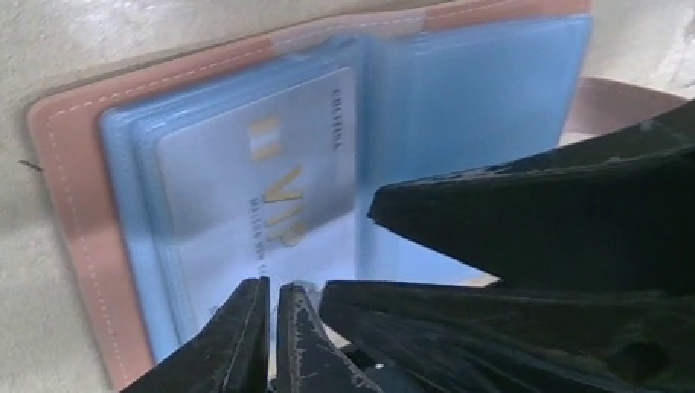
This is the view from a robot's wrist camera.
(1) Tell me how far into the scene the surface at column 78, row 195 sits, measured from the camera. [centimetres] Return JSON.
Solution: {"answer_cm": 14.8}
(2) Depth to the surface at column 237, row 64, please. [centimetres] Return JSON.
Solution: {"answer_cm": 15.6}
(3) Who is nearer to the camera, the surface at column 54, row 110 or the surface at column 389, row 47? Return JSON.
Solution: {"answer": "surface at column 54, row 110"}
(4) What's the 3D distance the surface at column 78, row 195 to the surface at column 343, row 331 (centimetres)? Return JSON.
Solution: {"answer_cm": 7.2}
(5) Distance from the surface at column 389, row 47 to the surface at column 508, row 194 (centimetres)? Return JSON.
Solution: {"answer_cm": 4.7}
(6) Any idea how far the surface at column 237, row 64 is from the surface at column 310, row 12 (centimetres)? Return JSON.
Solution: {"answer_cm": 2.3}
